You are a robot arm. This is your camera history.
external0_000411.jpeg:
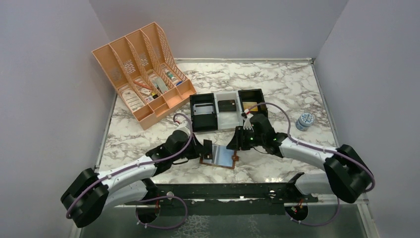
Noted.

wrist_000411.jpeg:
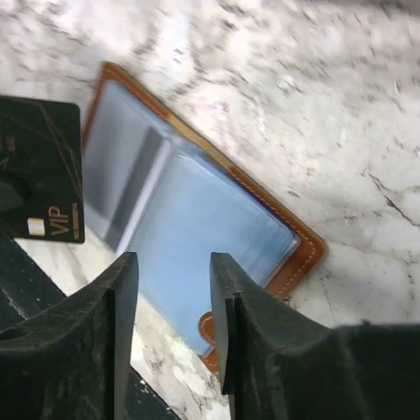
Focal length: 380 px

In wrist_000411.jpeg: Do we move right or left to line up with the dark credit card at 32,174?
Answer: left
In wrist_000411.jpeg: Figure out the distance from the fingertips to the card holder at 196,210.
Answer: 46 mm
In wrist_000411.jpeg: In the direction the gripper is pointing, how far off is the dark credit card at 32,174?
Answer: 55 mm
